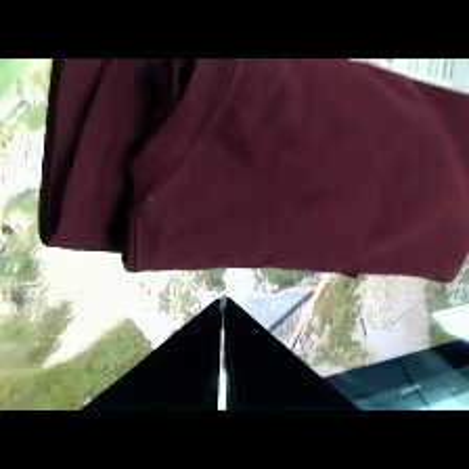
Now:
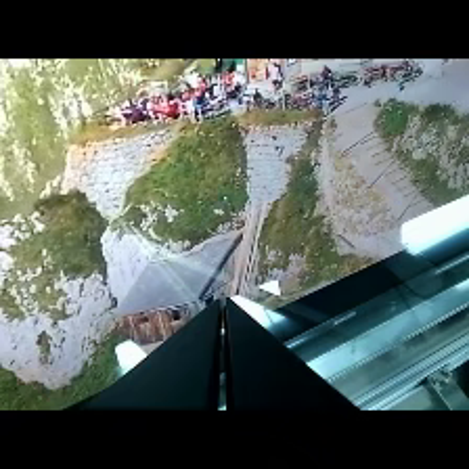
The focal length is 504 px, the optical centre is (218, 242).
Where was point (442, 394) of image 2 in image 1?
out of view
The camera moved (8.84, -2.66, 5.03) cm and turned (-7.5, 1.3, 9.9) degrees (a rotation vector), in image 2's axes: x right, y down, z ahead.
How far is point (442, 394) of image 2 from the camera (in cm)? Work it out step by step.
Match in image 1: out of view, so can't triangulate
Estimated depth: about 59.0 cm
